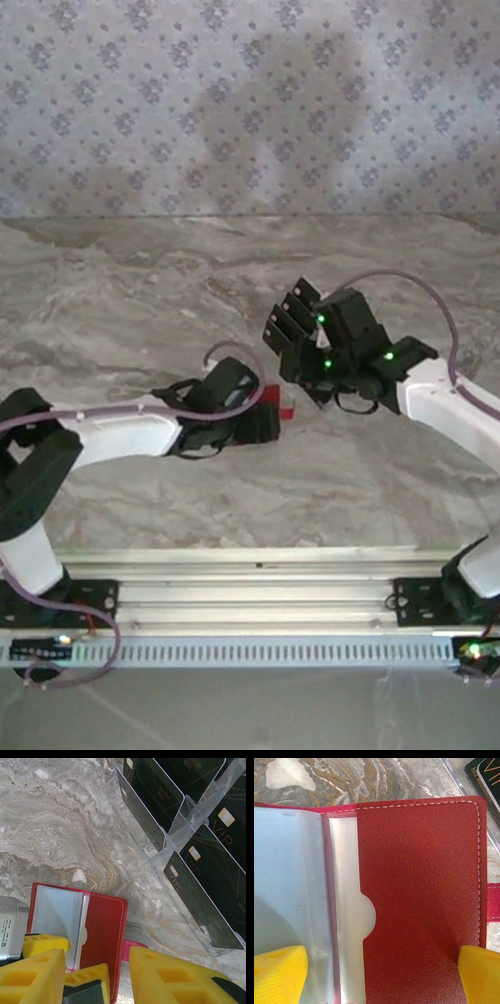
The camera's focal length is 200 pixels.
The TCP must translate sideways to align with the credit cards located at [217, 886], by 9.1 cm right.
Along the gripper's pointing direction, the credit cards located at [217, 886] lies ahead of the fingertips by 6.3 cm.
